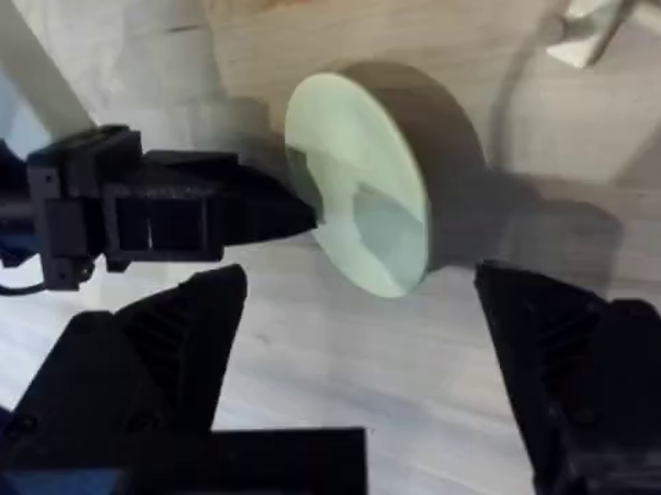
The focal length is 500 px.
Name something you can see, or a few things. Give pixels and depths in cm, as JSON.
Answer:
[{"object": "pale yellow-green plate", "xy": [358, 182], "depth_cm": 24.6}]

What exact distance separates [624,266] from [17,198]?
281 millimetres

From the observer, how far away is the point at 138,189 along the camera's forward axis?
233mm

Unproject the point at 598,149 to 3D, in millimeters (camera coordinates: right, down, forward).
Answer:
(110, -41, 201)

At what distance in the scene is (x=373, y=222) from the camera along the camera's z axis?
0.813 ft

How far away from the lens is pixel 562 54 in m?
0.181

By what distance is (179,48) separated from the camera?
314 millimetres

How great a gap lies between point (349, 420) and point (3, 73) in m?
0.278

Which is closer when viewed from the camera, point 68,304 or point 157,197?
point 157,197

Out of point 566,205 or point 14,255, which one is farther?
point 14,255

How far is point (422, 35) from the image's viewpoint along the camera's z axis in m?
0.225

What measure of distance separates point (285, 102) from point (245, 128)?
0.036 m

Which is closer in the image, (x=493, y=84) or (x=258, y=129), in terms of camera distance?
(x=493, y=84)

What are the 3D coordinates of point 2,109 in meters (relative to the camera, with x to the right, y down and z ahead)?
(-0.145, -0.062, 0.231)

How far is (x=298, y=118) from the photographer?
10.47 inches

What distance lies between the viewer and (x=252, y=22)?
10.87 inches

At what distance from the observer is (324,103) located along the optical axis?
24.4 cm

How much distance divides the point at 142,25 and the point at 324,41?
0.140 m
